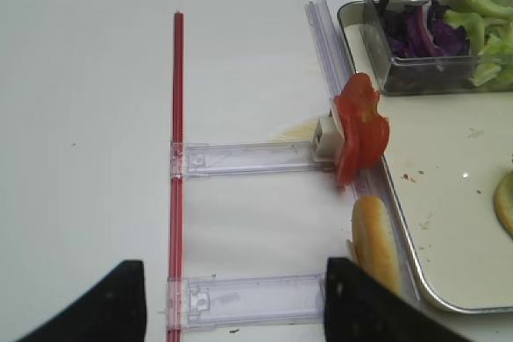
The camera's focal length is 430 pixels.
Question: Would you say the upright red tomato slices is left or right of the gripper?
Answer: Right

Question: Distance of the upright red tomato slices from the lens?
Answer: 36.9 cm

